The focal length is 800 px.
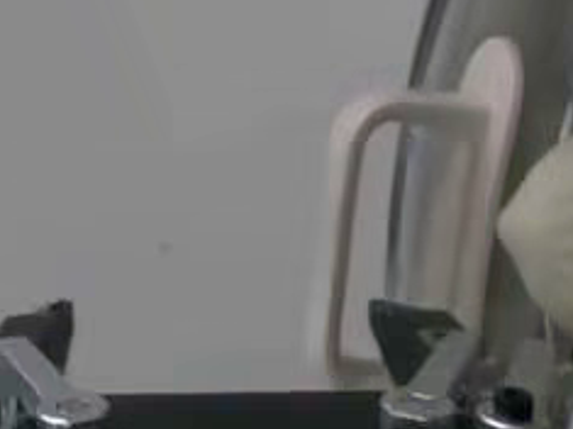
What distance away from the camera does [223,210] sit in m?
0.530

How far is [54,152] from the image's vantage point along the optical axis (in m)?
0.509

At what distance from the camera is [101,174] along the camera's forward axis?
51.5 centimetres

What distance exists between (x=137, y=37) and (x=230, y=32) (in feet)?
0.198

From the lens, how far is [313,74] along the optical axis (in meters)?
0.523

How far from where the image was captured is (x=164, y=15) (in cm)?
50.4

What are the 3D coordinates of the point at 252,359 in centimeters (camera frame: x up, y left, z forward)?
(-9.5, 2.5, 54.9)

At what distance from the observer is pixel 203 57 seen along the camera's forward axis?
512 millimetres

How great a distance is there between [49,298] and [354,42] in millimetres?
262

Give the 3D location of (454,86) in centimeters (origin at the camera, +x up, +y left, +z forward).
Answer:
(5.5, -7.1, 35.1)

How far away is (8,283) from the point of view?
20.44 inches

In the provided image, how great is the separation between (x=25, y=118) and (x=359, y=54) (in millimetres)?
222

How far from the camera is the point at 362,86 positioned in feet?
1.736

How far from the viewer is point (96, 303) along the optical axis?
529mm

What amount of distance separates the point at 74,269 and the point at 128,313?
4.6 cm

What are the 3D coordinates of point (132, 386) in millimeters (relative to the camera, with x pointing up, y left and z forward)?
(-114, 104, 539)

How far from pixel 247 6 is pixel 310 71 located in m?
0.059

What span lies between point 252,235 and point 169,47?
13.4 cm
